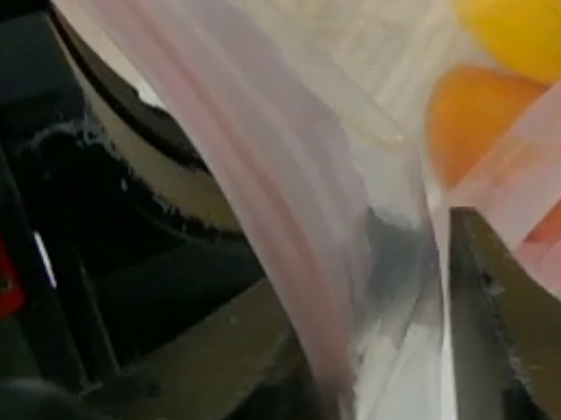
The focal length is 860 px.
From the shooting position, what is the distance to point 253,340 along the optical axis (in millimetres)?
94

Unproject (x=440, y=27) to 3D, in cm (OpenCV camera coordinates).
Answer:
(6.7, -7.7, 35.1)

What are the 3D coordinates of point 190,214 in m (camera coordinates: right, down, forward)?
(-0.014, 0.000, 0.144)

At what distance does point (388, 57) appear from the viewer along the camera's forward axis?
36.3cm

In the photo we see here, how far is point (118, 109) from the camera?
147 millimetres

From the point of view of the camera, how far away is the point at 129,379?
84 mm

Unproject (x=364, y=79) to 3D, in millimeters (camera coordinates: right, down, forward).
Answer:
(37, -57, 370)

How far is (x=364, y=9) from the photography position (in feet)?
1.209

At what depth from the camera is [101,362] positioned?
0.140 m

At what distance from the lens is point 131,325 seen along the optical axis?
148 mm

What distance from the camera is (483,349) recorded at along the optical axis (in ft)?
0.331

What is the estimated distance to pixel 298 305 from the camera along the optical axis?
0.336ft
